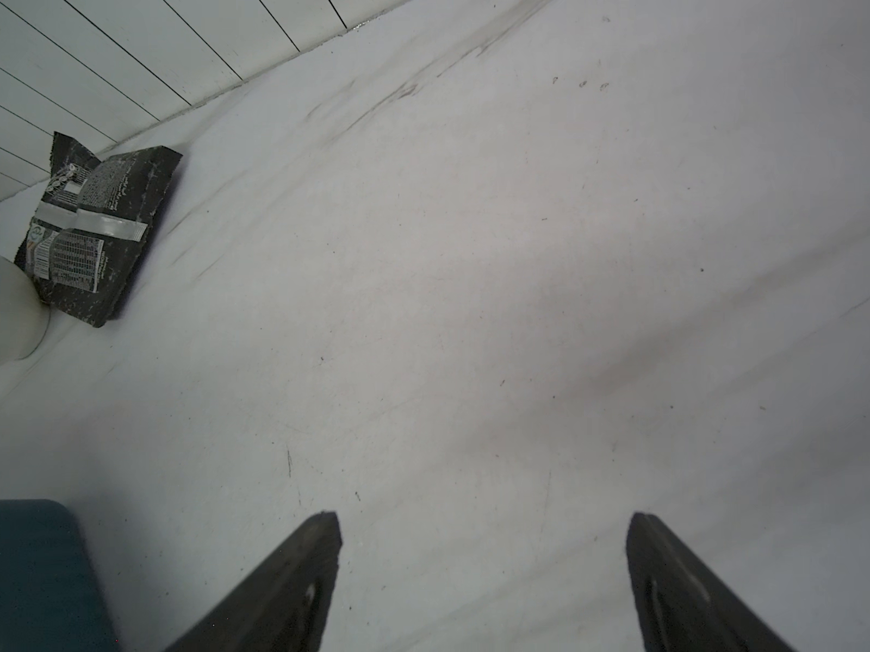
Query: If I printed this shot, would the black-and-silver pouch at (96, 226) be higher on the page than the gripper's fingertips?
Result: yes
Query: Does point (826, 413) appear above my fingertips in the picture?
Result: yes
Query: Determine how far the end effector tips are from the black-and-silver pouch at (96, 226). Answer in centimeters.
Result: 44.0 cm
